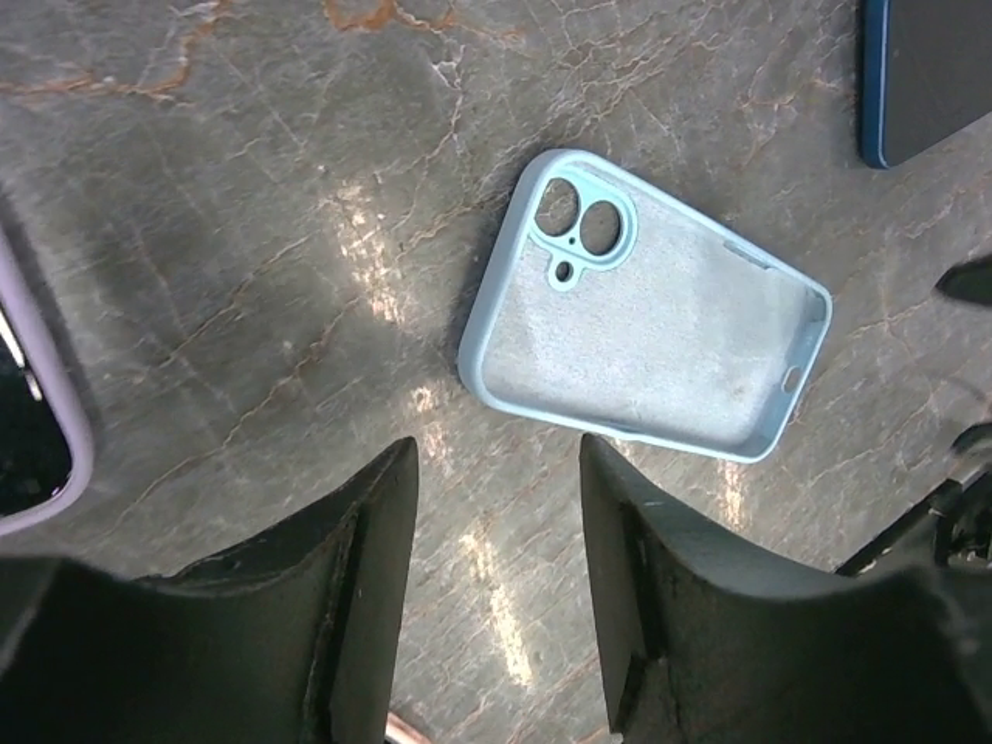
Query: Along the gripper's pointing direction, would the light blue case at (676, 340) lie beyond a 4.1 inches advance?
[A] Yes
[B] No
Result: B
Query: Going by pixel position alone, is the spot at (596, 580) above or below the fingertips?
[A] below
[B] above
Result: A
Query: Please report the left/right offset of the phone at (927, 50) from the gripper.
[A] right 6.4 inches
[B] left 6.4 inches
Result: A
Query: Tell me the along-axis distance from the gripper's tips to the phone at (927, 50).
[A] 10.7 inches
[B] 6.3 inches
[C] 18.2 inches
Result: B
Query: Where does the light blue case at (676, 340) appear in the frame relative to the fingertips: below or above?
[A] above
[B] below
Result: A
